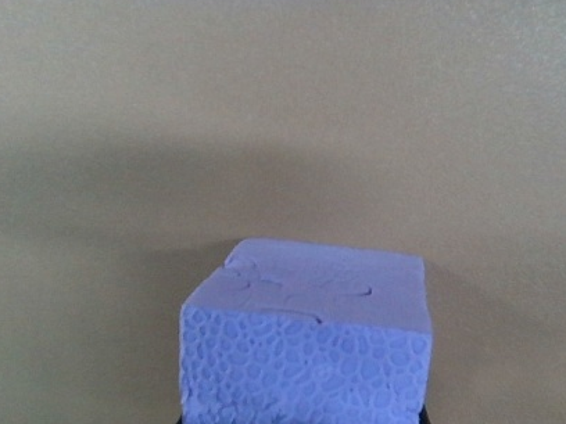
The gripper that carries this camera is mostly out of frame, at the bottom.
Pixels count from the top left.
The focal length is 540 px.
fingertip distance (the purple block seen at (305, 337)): 5.3 centimetres
